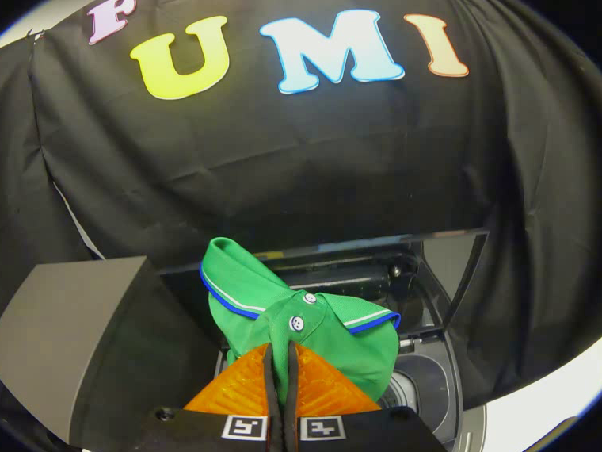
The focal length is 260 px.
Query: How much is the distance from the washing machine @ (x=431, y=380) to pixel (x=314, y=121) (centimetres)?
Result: 73.9 cm
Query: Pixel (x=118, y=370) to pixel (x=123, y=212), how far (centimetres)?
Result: 77.8 cm
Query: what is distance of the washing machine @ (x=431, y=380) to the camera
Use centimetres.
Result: 28.4 cm
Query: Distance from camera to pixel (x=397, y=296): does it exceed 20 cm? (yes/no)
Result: yes
